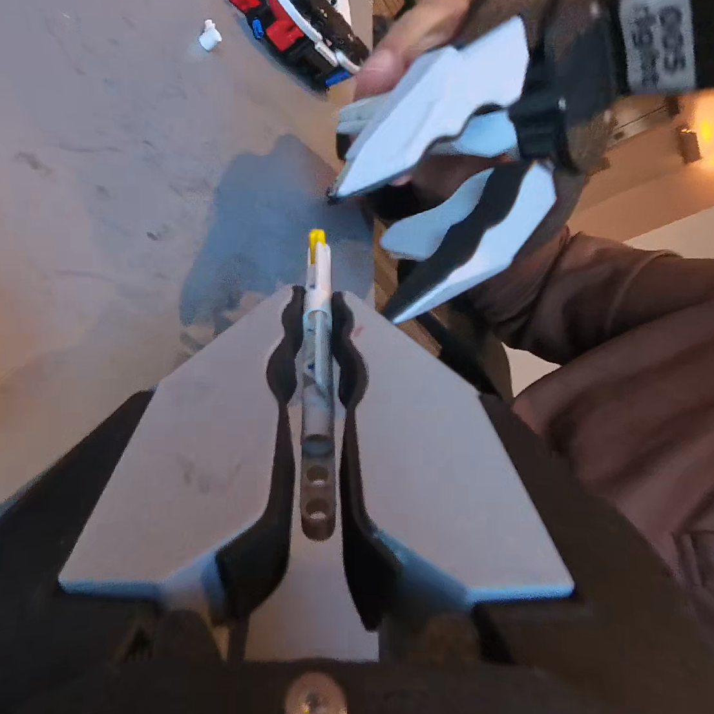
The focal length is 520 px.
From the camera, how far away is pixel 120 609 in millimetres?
61

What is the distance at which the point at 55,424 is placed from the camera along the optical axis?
120 mm

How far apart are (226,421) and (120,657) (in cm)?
3.8

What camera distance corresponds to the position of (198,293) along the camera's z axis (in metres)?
0.18

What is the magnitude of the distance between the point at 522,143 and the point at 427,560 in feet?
0.67

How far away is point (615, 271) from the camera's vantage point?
44.4cm

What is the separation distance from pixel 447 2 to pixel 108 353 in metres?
0.20

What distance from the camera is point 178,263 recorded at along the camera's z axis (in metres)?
0.18

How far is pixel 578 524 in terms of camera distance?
0.07 meters

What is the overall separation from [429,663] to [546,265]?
0.45 meters

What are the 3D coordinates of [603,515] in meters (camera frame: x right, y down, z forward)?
(0.034, 0.022, 0.076)

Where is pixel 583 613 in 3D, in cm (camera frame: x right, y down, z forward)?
(2.6, 3.0, 6.5)

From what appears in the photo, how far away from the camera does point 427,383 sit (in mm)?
100

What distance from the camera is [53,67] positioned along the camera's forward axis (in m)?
0.16

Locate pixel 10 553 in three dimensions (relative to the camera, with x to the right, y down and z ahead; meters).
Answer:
(-0.045, 0.025, 0.065)

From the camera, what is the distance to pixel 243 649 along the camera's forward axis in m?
0.15
